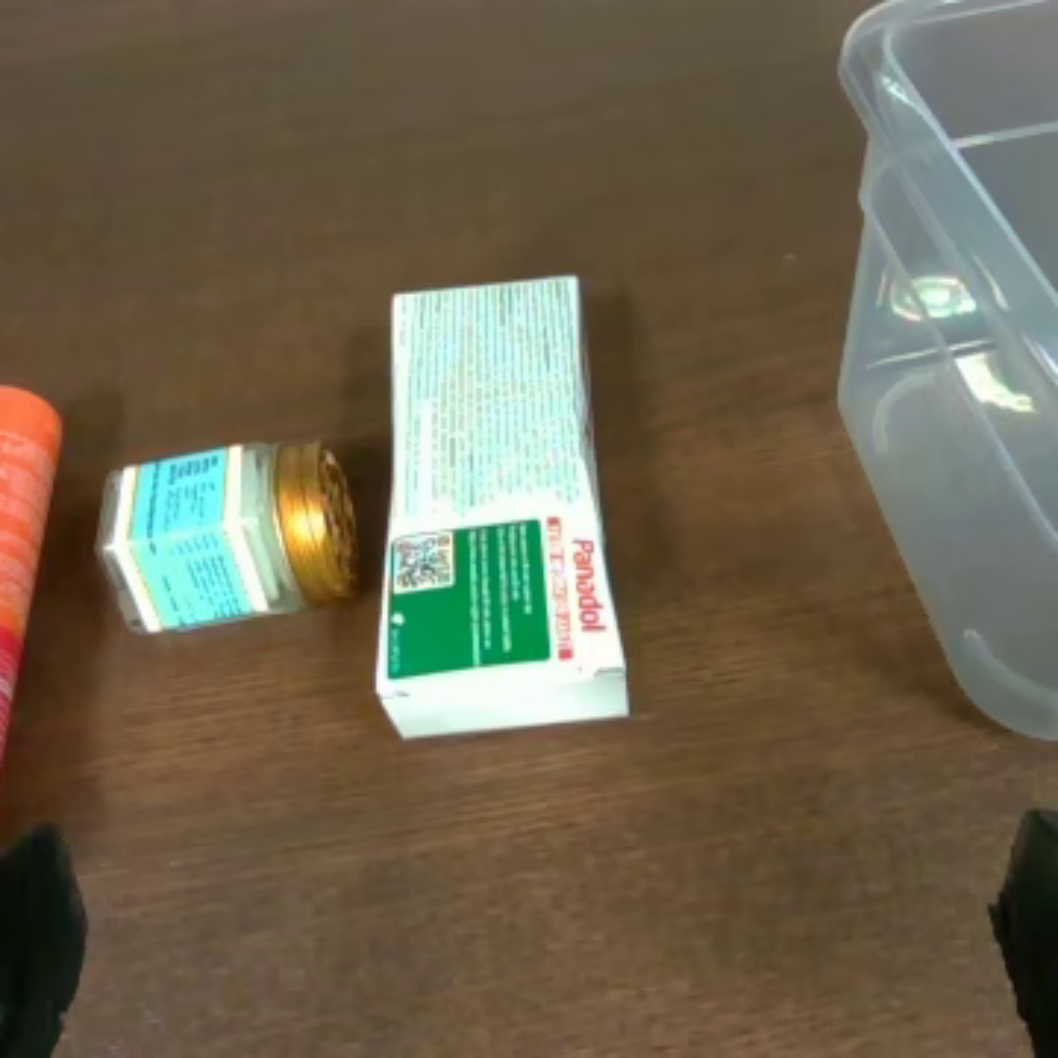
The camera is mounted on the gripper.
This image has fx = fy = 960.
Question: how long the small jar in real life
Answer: About 5.7 cm.

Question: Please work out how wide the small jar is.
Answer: About 3.9 cm.

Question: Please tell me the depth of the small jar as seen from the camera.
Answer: About 21.2 cm.

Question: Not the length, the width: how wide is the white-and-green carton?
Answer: About 4.6 cm.

